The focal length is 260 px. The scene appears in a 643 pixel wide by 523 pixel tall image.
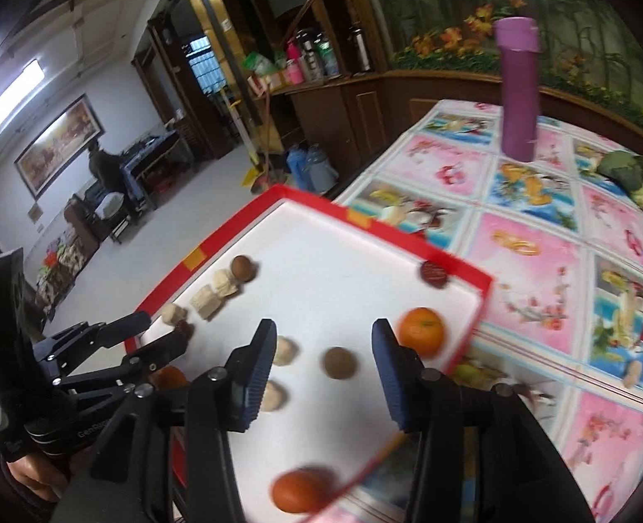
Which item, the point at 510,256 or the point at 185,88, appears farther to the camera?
the point at 185,88

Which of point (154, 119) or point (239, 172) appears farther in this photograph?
point (154, 119)

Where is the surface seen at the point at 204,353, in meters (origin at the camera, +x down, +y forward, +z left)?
(0.082, 0.203, 0.105)

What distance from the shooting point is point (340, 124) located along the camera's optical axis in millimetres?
1330

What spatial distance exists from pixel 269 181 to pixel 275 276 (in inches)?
71.93

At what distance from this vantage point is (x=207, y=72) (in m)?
3.57

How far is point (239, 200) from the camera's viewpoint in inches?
82.02

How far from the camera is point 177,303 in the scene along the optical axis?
254 millimetres

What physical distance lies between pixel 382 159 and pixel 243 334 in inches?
11.35

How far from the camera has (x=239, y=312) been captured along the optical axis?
0.22m

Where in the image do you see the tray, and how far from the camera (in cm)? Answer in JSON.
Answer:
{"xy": [458, 261], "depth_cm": 17.4}

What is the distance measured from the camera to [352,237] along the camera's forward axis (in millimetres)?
249

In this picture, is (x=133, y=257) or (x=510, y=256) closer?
(x=510, y=256)

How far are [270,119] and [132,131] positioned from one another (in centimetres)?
343.4

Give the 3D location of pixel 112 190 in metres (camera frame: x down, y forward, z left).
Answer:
(-0.891, 2.319, 2.607)

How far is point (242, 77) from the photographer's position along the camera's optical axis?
5.073 feet

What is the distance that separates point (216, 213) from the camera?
2.06 m

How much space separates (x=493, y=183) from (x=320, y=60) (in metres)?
1.56
